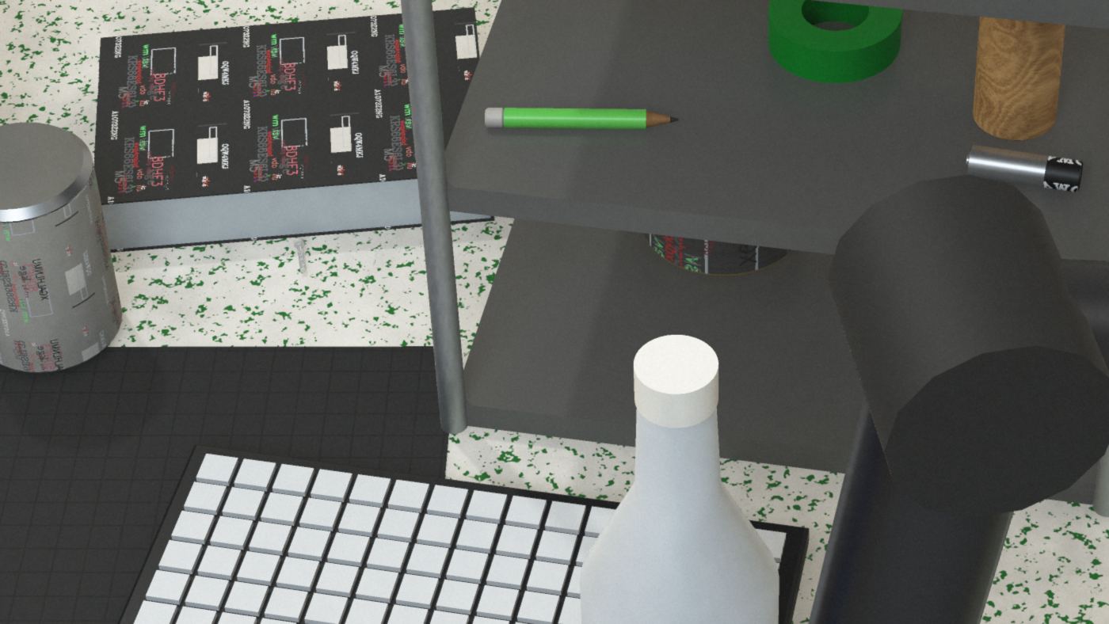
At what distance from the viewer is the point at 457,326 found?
4.543ft

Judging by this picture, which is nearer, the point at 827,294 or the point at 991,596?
the point at 991,596

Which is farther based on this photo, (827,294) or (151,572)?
(827,294)

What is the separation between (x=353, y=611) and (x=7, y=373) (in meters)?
0.259

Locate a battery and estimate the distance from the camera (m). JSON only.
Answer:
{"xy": [1024, 168], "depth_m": 1.302}

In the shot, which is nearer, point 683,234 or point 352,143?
point 683,234

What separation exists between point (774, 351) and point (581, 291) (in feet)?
0.350

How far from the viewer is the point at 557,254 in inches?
59.05

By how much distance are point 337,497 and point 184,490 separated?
2.94 inches

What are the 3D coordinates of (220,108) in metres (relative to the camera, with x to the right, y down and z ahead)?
(-0.180, -0.110, 1.569)

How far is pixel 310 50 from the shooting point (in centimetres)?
160.3

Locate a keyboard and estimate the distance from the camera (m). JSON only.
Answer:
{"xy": [376, 548], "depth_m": 1.354}

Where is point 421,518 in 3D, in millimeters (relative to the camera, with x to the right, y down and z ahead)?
(-63, 97, 1370)

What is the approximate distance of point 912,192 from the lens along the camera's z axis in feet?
2.782

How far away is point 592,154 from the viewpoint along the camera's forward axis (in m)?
1.339

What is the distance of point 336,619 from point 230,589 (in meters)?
0.055

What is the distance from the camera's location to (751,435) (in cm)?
140.0

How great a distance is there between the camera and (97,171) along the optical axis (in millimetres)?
1534

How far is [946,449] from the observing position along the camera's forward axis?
0.821 m
